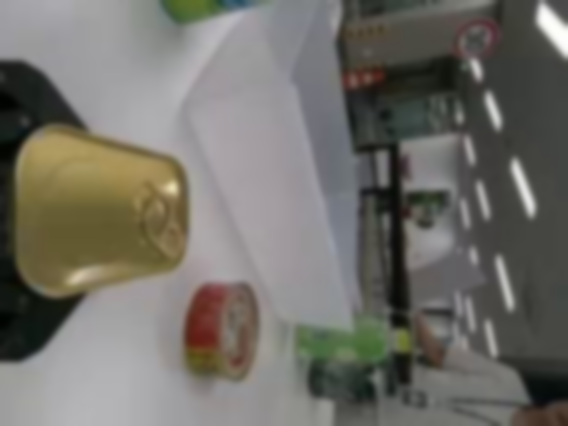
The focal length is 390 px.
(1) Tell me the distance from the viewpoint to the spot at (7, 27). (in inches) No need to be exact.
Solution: From the viewpoint of this photo, the spot at (7, 27) is 6 inches away.
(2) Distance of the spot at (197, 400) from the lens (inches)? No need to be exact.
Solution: The range from the camera to the spot at (197, 400) is 11 inches.
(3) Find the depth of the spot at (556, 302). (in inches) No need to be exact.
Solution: The spot at (556, 302) is at a depth of 196 inches.
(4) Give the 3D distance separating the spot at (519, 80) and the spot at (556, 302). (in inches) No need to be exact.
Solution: The spot at (519, 80) and the spot at (556, 302) are 122 inches apart.
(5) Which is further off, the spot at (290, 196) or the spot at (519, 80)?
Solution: Between the spot at (290, 196) and the spot at (519, 80), the one lying at greater depth is the spot at (519, 80).
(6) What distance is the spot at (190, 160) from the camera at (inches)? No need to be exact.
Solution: Looking through the camera, the spot at (190, 160) is about 12 inches away.
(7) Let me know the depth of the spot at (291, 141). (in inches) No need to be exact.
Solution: From the lens, the spot at (291, 141) is about 12 inches away.
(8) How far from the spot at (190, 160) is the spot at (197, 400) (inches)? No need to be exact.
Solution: Straight-line distance, the spot at (197, 400) to the spot at (190, 160): 7 inches.
